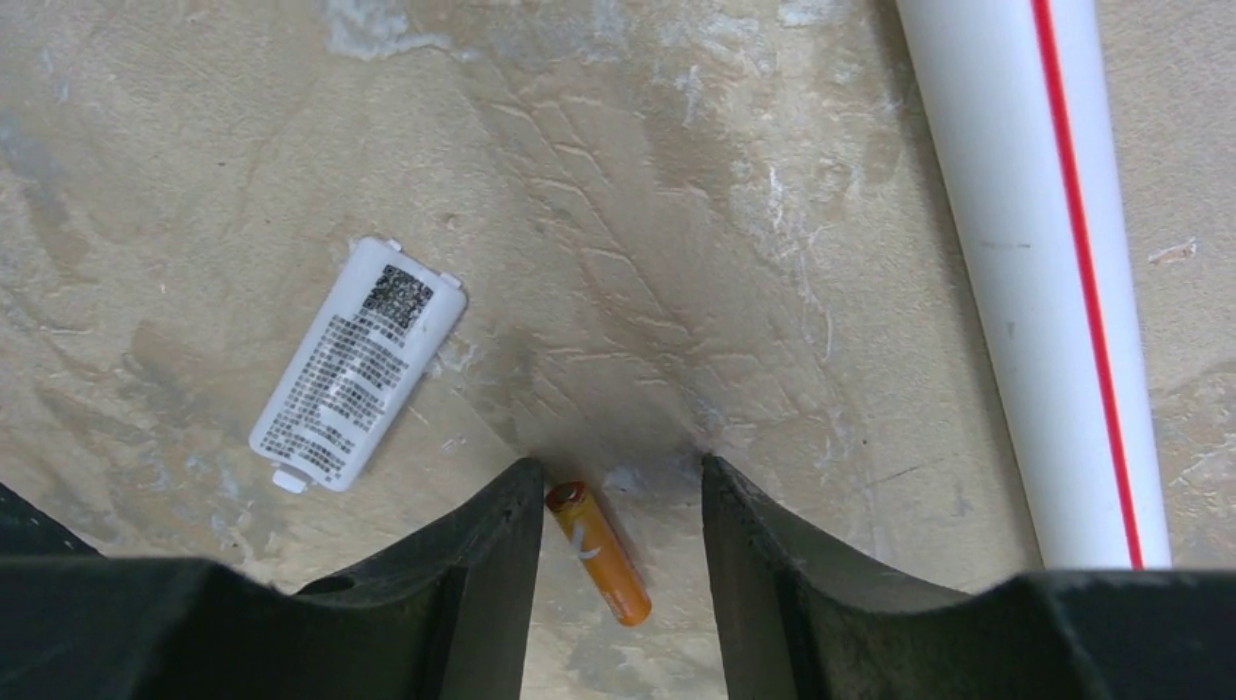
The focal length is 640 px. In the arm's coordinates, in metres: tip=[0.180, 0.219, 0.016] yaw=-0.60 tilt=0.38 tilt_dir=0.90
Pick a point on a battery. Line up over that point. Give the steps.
Battery: at (573, 506)
Where the gripper would land: (621, 464)
Gap right in the picture ≈ -0.012 m
Gap up in the picture ≈ -0.008 m
Picture right, in the arm's axes = (cos(yaw), sin(yaw)) = (cos(-0.60), sin(-0.60)) = (0.825, -0.565)
Picture up, in the arm's axes = (-sin(yaw), cos(yaw)) = (0.565, 0.825)
Move = gap right * picture right + gap up * picture up = -0.012 * (0.825, -0.565) + (-0.008) * (0.565, 0.825) = (-0.014, 0.000) m
Goal = tip + move = (0.180, 0.219) + (-0.014, 0.000) = (0.166, 0.219) m
Distance to move = sqrt((-0.014)^2 + 0.000^2) = 0.014 m
Lined up before moving (within 0.02 m)? 0.014 < 0.02, so yes
